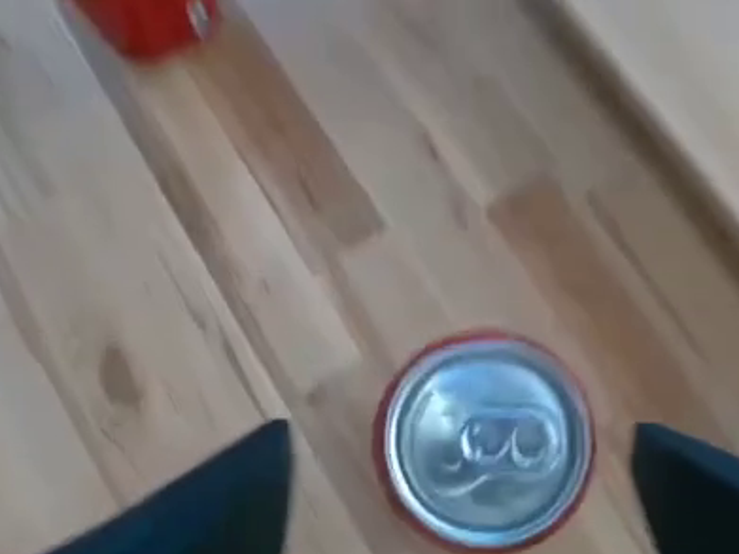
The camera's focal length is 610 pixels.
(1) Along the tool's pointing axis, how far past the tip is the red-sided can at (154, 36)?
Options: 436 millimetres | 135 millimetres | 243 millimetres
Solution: 243 millimetres
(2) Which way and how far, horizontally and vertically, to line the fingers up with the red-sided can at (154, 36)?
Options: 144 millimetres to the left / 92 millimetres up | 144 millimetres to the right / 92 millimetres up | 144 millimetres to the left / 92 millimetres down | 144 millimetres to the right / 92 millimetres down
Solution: 144 millimetres to the left / 92 millimetres up
